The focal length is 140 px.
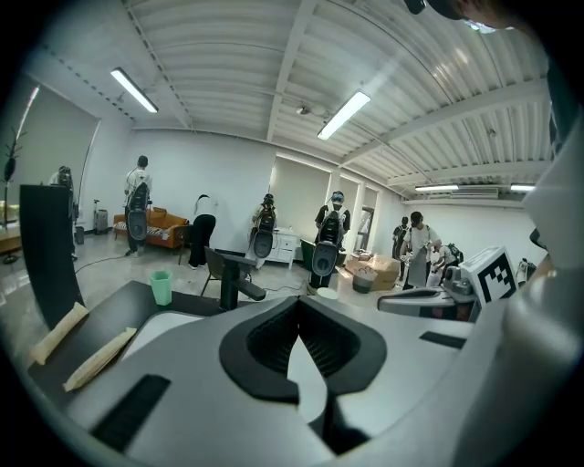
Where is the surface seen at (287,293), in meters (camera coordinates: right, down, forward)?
(-0.078, 0.926, 1.910)

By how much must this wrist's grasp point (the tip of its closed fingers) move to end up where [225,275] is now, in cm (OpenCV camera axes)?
(-20.5, 7.8, 25.9)

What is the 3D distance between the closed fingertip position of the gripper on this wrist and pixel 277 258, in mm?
2744

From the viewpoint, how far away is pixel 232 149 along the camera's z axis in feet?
8.768

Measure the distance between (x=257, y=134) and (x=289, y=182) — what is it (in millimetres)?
1326

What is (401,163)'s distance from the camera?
2550 mm

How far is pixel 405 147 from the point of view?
1967 millimetres

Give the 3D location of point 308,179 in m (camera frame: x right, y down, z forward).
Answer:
(0.397, -1.299, 3.362)

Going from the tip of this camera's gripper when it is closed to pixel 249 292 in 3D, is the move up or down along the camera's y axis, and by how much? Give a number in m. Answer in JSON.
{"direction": "down", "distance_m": 0.109}

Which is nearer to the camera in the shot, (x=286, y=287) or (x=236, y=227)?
(x=286, y=287)

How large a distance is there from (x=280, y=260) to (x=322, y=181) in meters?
2.293

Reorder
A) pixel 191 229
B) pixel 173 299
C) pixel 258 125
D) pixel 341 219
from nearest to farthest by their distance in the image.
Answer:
pixel 173 299 → pixel 341 219 → pixel 191 229 → pixel 258 125

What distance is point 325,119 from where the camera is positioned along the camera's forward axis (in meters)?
1.957

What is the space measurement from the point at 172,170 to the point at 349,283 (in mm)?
4532

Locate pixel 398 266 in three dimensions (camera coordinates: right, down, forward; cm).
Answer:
(220.0, 76.9, 242.8)

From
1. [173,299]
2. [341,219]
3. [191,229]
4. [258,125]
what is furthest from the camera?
[258,125]

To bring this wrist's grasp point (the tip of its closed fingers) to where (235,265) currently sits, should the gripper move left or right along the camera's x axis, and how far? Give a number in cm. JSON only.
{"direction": "left", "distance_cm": 17.2}

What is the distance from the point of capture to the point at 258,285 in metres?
1.953

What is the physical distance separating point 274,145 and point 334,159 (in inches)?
59.09

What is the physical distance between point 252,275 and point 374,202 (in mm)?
4146

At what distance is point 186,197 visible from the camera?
8.190 feet

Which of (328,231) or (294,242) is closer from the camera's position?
(328,231)

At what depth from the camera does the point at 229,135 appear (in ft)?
8.521

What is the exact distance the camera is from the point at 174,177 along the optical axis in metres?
2.343

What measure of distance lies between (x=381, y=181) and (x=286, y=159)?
9.369ft

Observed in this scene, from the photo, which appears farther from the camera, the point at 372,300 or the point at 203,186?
the point at 203,186

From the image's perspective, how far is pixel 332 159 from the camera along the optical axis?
310.9 centimetres
